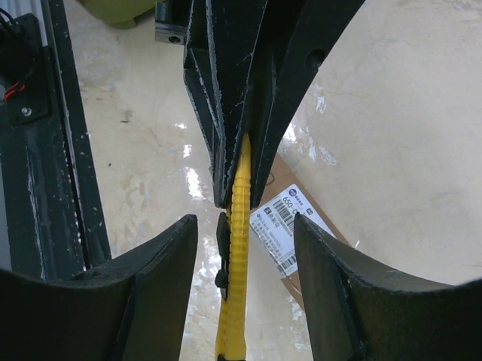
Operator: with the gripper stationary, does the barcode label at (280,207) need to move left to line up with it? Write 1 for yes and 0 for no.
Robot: 1
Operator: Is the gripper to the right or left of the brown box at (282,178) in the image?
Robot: Left.
